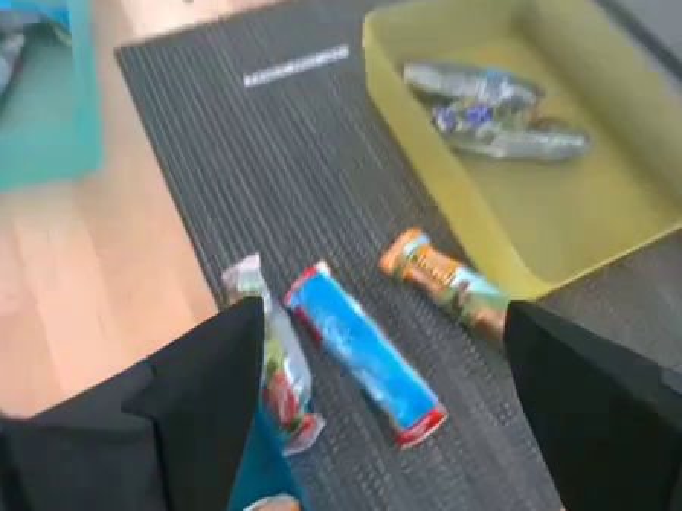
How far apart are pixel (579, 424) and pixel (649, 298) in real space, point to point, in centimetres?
34.8 centimetres.
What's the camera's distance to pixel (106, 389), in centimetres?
6.6 centimetres.
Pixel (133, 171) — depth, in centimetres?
39.2 centimetres.
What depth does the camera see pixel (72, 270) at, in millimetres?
357 millimetres.
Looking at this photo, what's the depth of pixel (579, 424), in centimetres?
7.9 centimetres.
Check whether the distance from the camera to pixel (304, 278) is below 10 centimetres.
No.
